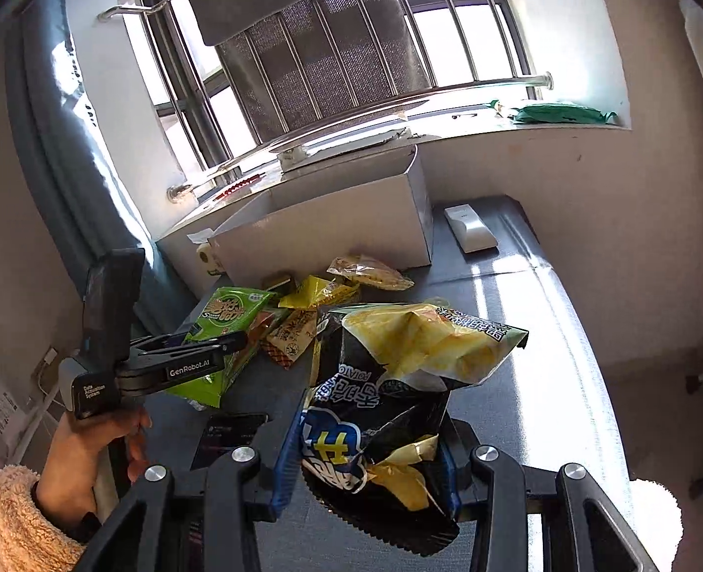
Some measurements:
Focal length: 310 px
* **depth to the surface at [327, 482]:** 84 mm
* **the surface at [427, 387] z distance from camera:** 91 mm
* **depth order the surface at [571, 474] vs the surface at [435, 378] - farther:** the surface at [435, 378]
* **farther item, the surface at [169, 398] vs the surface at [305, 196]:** the surface at [305, 196]
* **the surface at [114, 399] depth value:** 146 mm
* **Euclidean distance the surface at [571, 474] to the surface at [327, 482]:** 76 mm
